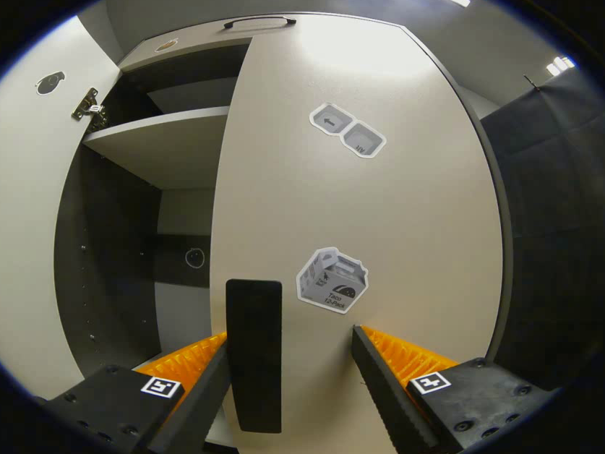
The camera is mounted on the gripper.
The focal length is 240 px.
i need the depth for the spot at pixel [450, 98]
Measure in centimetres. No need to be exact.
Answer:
19cm.
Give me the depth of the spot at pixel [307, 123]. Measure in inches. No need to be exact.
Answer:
Approximately 7in.
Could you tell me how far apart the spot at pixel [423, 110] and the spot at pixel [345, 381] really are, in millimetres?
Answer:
Roughly 280mm in a straight line.
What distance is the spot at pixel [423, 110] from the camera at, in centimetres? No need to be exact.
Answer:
Approximately 18cm.
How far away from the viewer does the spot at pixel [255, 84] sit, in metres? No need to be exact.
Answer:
Maybe 0.18m.
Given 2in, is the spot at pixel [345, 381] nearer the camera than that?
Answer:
no
